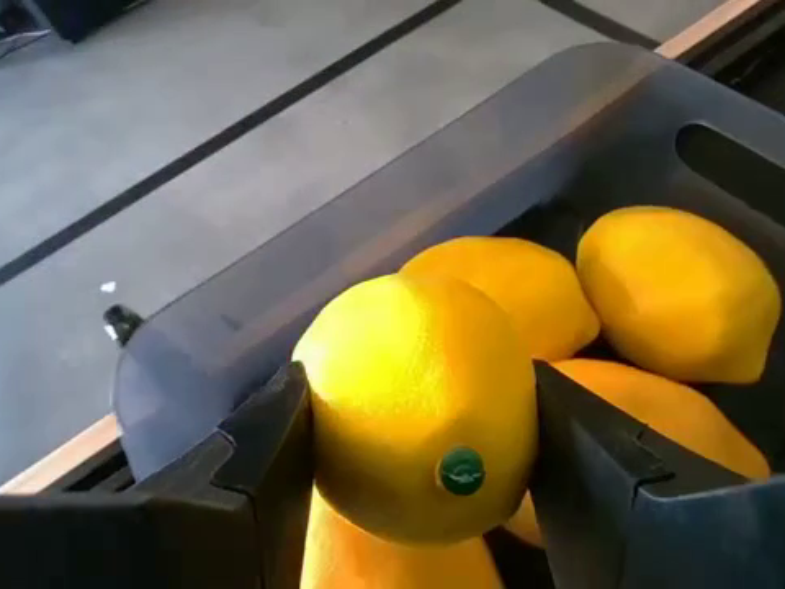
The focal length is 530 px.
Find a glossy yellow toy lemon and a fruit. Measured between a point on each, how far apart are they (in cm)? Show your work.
Glossy yellow toy lemon: at (507, 267), depth ≈ 16.3 cm
Fruit: at (679, 285), depth ≈ 15.8 cm
Gap across the image ≈ 5.1 cm
Depth gap = 16.3 - 15.8 = 0.5 cm
Distance = √(gap across the image² + depth gap²) = √(5.1² + 0.5²) = 5.1 cm
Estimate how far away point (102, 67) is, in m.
1.996
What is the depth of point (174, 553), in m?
0.042
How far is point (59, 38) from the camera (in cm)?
217.9
